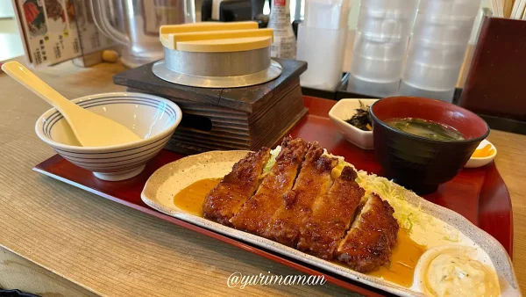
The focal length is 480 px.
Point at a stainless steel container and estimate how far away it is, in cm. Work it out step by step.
Pixel: (217, 57)
Edges: (154, 63), (278, 63)
Span in the image = 278 − 154 = 124 px
Actual span ≈ 13.2 cm
Distance from the camera = focal length × actual span ÷ span in the image = 480 × 13.2 ÷ 124 = 51.1 cm
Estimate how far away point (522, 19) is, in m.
0.55
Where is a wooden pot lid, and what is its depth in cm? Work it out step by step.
Pixel: (216, 37)
Edges: (160, 37), (273, 37)
Span in the image = 273 − 160 = 113 px
Actual span ≈ 12.2 cm
Distance from the camera = focal length × actual span ÷ span in the image = 480 × 12.2 ÷ 113 = 51.8 cm
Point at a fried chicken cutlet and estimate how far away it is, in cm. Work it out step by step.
Pixel: (302, 196)
Edges: (278, 242), (323, 149)
Span in the image = √((323 − 278)² + (242 − 149)²) = 103 px
Actual span ≈ 8.6 cm
Distance from the camera = focal length × actual span ÷ span in the image = 480 × 8.6 ÷ 103 = 40.1 cm
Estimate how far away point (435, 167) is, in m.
0.42
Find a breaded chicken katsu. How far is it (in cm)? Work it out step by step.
Pixel: (306, 206)
Edges: (223, 177), (395, 237)
Span in the image = √((395 − 223)² + (237 − 177)²) = 182 px
Actual span ≈ 15.1 cm
Distance from the camera = focal length × actual span ÷ span in the image = 480 × 15.1 ÷ 182 = 39.8 cm
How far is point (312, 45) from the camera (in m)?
0.67
